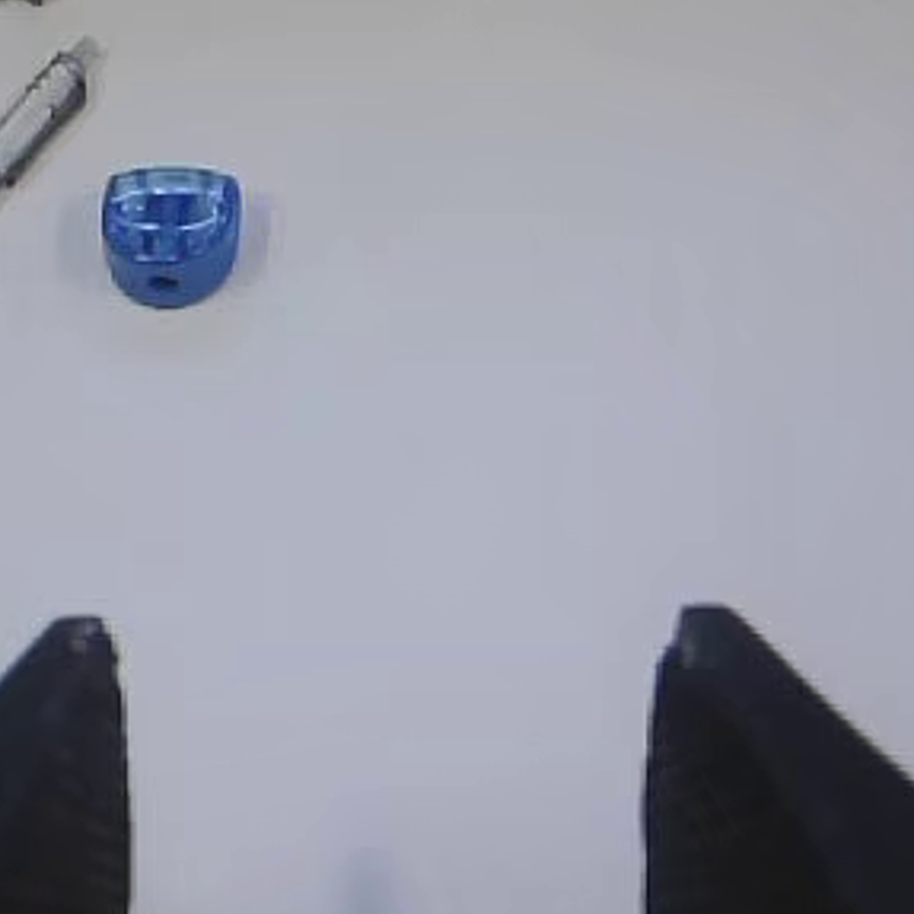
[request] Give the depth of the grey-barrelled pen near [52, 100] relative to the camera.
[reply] 463 millimeters.
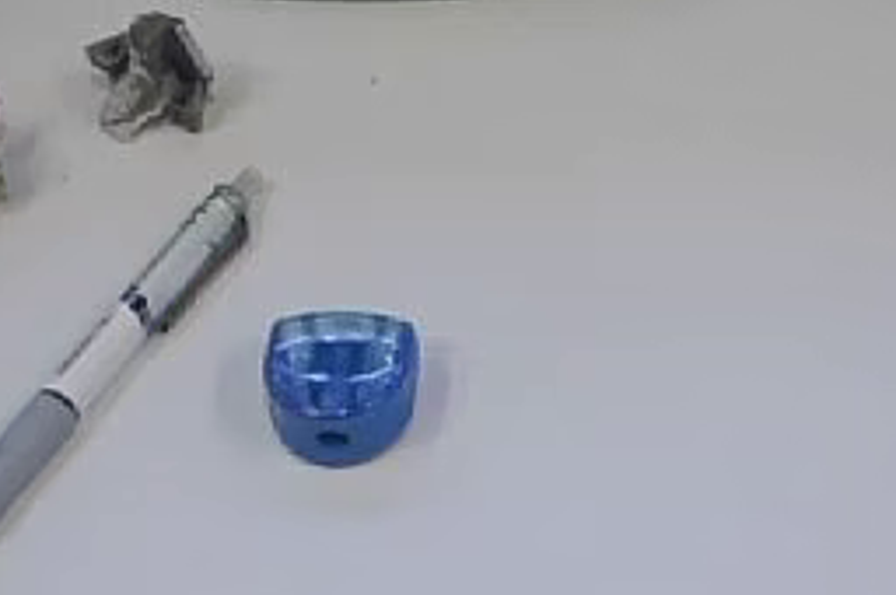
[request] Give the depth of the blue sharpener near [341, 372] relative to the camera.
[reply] 424 millimeters.
